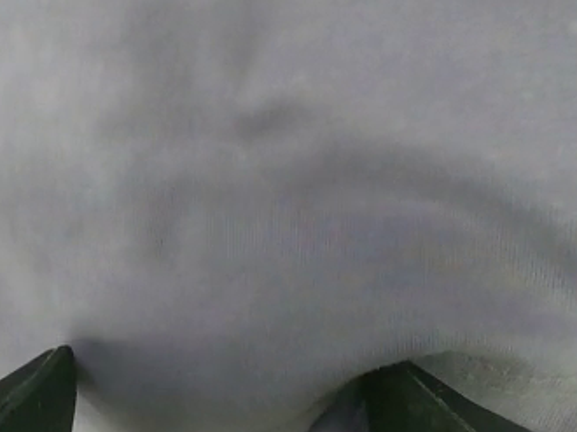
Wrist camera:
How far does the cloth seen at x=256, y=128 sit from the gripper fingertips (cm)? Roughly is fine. My estimate: 5 cm.
